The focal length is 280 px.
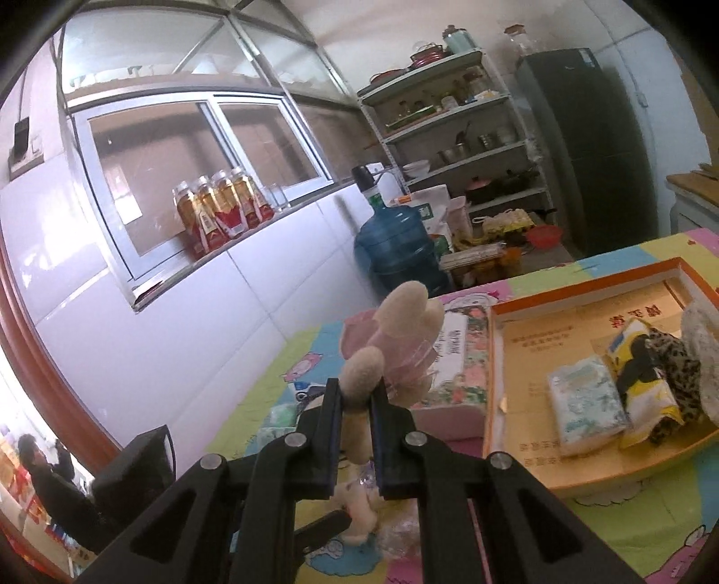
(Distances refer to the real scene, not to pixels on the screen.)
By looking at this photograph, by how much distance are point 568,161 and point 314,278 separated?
1.723 meters

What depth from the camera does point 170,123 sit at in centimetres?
56.7

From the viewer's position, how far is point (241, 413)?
1.476ft

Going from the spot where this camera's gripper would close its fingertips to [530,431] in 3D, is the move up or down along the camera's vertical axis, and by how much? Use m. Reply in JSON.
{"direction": "down", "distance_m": 0.061}

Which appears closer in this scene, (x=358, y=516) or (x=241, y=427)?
(x=358, y=516)

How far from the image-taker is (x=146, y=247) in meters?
0.476

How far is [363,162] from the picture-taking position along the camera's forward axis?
1.764 metres

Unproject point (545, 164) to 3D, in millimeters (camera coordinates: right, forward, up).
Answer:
(1409, 1467, 1115)

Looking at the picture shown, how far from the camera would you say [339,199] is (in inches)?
41.52

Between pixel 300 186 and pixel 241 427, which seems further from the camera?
pixel 300 186

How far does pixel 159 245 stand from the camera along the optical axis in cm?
50.2

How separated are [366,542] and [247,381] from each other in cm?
44.5

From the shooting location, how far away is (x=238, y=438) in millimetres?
388

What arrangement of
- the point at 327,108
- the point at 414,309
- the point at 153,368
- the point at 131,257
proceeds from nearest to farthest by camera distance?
the point at 414,309 → the point at 153,368 → the point at 131,257 → the point at 327,108

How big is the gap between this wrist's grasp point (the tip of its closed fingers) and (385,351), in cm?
2.9

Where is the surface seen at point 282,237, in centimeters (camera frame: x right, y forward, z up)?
(-20.7, 73.6, 21.4)

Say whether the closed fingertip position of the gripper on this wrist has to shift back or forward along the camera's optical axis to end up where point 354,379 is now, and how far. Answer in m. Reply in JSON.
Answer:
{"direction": "back", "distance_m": 0.025}

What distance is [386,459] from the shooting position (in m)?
0.071

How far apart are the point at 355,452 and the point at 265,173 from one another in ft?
3.589

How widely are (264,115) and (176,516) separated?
4.517ft

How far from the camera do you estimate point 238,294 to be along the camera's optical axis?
577 millimetres

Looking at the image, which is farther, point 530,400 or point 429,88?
point 429,88

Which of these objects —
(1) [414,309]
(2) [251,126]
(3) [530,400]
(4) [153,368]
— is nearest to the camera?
(1) [414,309]

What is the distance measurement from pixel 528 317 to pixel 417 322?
0.834 ft

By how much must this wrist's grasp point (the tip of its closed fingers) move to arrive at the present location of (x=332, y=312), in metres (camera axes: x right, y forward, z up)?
(-0.076, 0.718, 0.041)

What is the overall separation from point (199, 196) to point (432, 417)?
2.088ft

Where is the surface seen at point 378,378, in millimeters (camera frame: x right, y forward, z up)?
(8, 106, -25)
